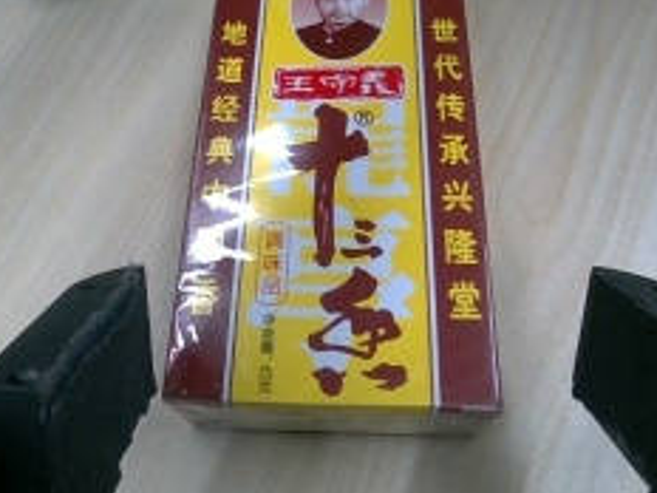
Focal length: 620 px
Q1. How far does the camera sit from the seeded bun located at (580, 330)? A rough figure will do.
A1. There isn't a seeded bun in this view.

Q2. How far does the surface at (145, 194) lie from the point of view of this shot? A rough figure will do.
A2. The depth is 0.15 m.

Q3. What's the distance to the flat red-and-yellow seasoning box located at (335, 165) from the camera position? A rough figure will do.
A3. I'd say 0.12 m.

